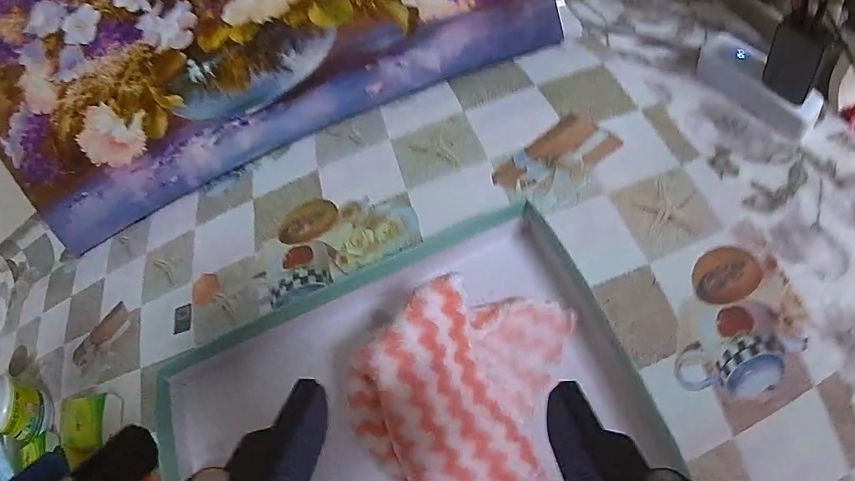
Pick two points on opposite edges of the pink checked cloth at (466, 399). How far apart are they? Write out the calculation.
Real size ≈ 10.5 cm
Endpoints: (349, 382), (534, 409)
Apparent size = √((534 − 349)² + (409 − 382)²) = 187 px
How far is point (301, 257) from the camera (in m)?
0.352
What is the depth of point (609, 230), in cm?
29.9
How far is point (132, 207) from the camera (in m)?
0.425
